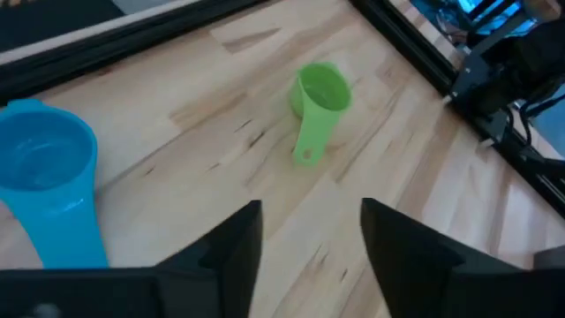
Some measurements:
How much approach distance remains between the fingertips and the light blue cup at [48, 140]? 10.7 centimeters.
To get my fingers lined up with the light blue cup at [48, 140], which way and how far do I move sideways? Left: 18.7 centimeters.
